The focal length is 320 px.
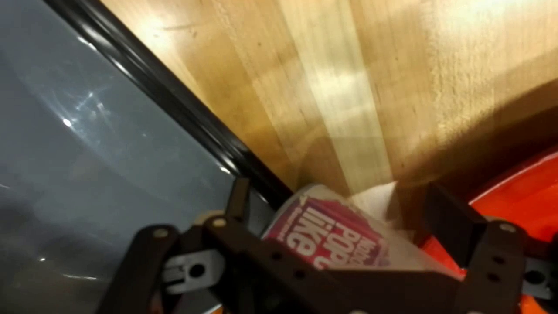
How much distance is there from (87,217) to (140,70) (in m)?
0.130

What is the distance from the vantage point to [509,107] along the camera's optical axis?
157 mm

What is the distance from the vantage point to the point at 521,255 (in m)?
0.093

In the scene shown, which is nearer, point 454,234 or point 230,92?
point 454,234

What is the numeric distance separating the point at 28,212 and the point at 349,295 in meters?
0.238

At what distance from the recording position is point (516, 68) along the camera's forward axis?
5.74 inches

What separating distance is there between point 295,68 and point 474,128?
3.89 inches

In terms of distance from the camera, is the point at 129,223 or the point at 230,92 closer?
the point at 230,92

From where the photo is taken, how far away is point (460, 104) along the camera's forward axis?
159 millimetres

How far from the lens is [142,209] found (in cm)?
21.9

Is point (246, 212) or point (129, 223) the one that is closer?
point (246, 212)

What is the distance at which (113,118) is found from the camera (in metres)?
0.176

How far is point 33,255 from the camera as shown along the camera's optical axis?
0.233 metres

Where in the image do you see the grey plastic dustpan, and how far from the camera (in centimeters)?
[87,131], 18.3 centimeters

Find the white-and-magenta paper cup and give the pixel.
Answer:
(331, 235)

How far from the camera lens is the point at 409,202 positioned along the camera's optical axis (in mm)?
203

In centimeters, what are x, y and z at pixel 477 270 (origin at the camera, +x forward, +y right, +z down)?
(8.7, 5.4, 3.1)

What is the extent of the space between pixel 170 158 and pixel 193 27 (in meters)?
0.079

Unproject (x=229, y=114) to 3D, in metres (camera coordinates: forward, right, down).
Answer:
(0.172, -0.027, -0.023)
